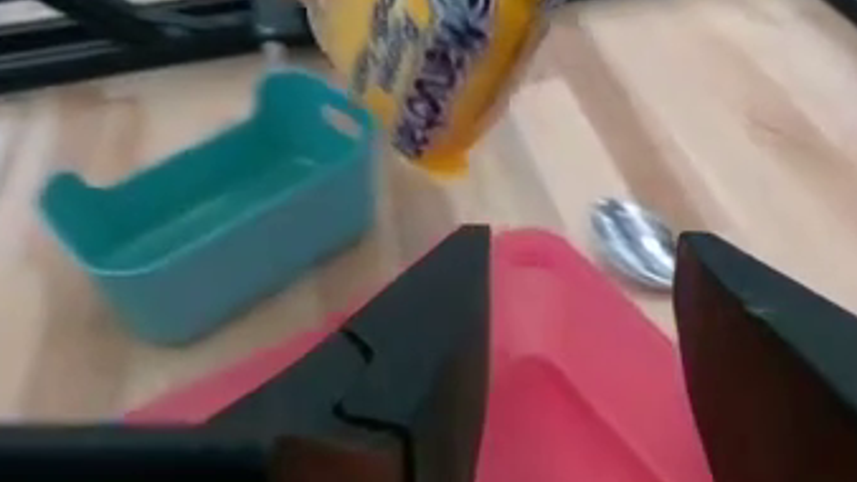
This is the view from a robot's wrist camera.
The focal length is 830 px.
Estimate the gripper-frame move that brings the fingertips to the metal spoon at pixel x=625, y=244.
Right by 4.5 cm / down by 14.2 cm / forward by 26.2 cm.

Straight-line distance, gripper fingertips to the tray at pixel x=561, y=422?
26.1 cm.

